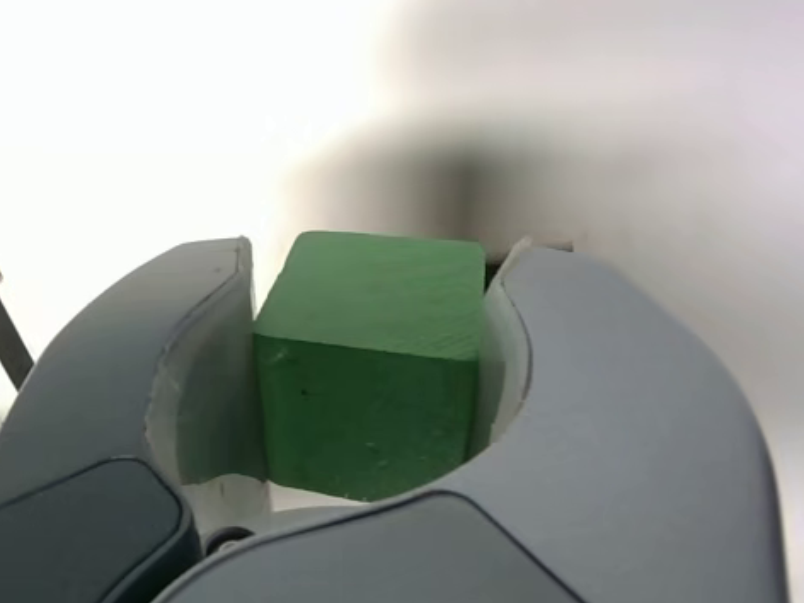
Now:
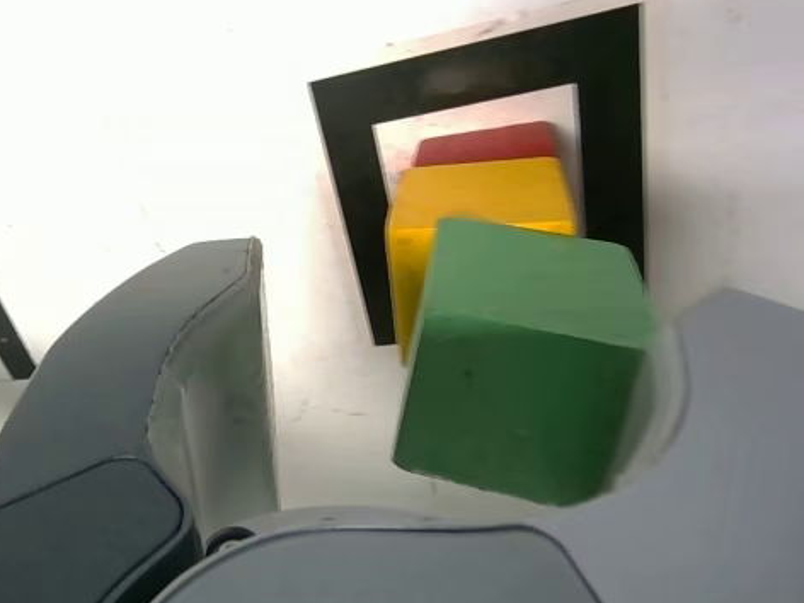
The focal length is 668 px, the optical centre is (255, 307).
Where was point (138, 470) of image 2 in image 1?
on the gripper
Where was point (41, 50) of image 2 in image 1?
[126, 246]
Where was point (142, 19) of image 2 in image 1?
[213, 233]
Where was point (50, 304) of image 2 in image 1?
hidden
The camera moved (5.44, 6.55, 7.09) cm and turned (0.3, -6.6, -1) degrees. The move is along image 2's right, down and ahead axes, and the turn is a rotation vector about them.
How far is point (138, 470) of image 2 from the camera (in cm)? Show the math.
In image 1: it moves with the camera, so can't triangulate
Depth by eye ≈ 7.2 cm
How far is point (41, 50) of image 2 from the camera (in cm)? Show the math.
In image 1: (126, 246)
Lens distortion: small
Without the rotation = (126, 246) rotated by (-0.3, 6.6, 1) degrees = (205, 249)
Disparity in y = 249 − 50 = 199 px
Pixels from centre = 249 − 307 = -58 px
Depth = (focal length × move down − pixels from centre × move ahead) ÷ disparity = (668 × 6.55 − (-58) × 7.09) ÷ 199 = (4375.4 − (-411.22)) ÷ 199 = 4786.62 ÷ 199 = 24.1 cm
